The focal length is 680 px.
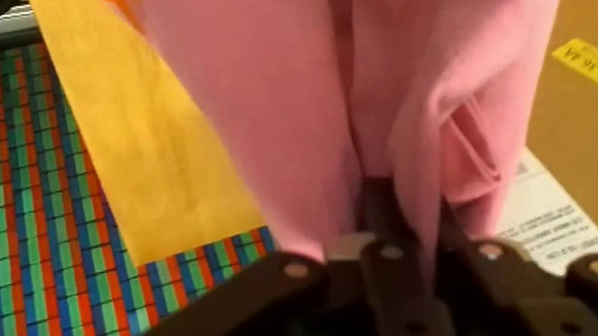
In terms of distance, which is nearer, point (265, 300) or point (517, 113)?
point (265, 300)

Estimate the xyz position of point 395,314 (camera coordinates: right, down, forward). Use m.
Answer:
(0.014, 0.022, 0.102)

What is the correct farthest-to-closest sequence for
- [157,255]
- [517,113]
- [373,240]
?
[157,255]
[517,113]
[373,240]

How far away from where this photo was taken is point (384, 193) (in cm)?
15.6

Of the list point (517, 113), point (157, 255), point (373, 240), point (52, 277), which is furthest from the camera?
point (52, 277)

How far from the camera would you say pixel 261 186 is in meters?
0.175

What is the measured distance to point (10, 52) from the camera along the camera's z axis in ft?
4.077

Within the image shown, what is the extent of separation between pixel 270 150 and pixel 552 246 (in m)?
0.241

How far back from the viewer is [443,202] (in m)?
0.154

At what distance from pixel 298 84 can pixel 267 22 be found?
0.018 meters

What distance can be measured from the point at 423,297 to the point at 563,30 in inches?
16.47

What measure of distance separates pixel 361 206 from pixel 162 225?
44.2 centimetres

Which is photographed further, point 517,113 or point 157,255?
point 157,255

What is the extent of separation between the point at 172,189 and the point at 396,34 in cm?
41.4

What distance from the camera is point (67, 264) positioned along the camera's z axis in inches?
36.53

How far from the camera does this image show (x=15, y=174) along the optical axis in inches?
40.70

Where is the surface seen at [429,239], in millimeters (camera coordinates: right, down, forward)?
(27, 15, 142)

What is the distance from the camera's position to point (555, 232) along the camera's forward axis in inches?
14.49

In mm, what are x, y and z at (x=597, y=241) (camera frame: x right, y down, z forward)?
(156, 38, 361)

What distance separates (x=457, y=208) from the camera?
0.533 feet

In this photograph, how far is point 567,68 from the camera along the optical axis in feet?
1.468

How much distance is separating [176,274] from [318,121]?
79.5cm

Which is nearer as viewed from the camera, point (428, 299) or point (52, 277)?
point (428, 299)
